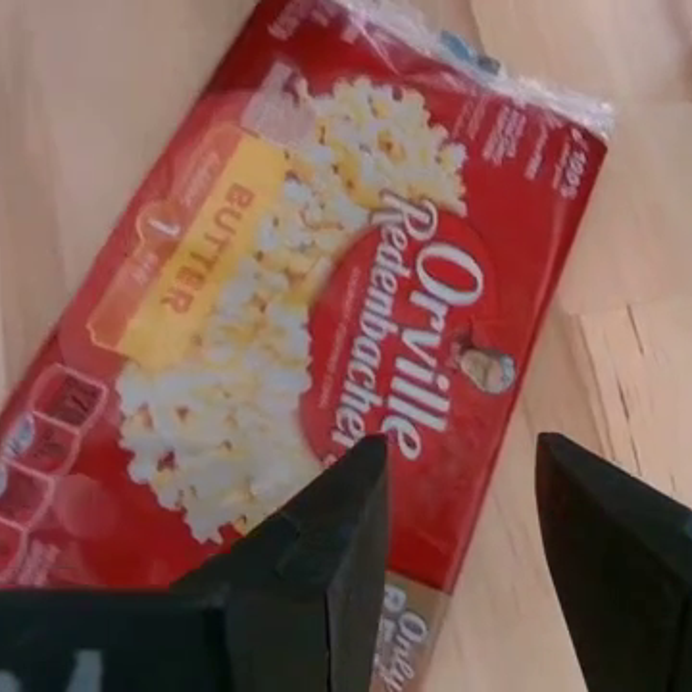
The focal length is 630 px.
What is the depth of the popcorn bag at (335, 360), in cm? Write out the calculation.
Real size ~ 9.8 cm
Endpoints: (89, 274), (507, 420)
Size in pixels = sqrt((507 - 89)**2 + (420 - 274)**2) = 443 px
Distance from the camera = focal length * real size / size in pixels = 630 * 9.8 / 443 = 13.9 cm
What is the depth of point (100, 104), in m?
0.158
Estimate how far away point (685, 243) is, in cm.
18.6
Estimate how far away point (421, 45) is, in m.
0.173
